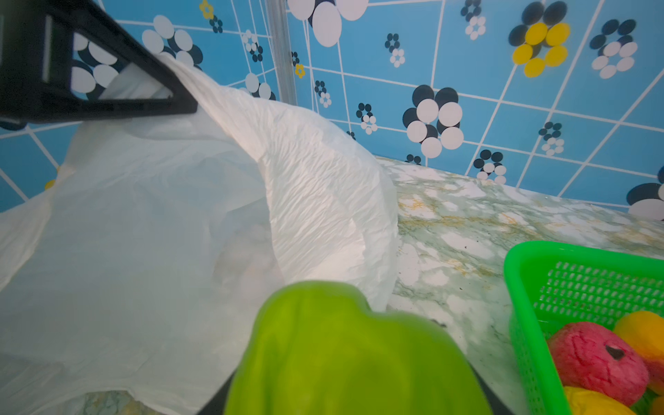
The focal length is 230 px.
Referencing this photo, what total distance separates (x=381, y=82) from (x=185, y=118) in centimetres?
55.3

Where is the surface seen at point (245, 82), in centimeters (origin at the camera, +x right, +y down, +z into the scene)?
(-28.8, -30.6, 63.6)

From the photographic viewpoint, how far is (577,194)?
52.6cm

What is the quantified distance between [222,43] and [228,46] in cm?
1.6

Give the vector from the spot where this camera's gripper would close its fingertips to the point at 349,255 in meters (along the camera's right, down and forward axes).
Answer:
(0.000, -0.008, 0.097)

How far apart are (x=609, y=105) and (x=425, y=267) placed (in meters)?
0.464

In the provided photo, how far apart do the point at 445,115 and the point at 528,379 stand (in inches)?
20.22

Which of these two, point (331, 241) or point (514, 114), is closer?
point (331, 241)

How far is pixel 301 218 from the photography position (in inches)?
6.84

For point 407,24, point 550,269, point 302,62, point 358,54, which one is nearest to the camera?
point 550,269

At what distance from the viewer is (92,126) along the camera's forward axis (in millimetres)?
138

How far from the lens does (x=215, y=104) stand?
151 millimetres

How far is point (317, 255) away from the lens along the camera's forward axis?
0.179 metres

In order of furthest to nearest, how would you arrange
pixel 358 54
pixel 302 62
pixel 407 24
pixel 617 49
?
pixel 302 62, pixel 358 54, pixel 407 24, pixel 617 49

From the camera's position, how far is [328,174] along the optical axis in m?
0.193

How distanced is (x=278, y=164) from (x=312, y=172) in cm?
2.8

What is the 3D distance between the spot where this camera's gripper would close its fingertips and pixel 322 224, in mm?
99

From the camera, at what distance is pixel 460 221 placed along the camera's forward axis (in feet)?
1.480

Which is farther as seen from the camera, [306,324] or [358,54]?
[358,54]

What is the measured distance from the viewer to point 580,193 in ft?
1.710

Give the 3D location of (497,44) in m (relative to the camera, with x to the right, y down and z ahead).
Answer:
(0.300, -0.300, 0.476)

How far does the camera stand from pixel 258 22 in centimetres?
62.2

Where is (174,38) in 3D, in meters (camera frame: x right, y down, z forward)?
(-0.362, -0.310, 0.474)

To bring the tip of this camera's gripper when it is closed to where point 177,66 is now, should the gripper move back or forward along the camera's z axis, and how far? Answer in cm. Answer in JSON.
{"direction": "forward", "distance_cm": 5.2}

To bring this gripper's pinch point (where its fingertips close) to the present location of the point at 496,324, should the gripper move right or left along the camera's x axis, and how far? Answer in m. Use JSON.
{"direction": "right", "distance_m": 0.188}

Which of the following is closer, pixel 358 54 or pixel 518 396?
pixel 518 396

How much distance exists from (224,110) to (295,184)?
0.065 metres
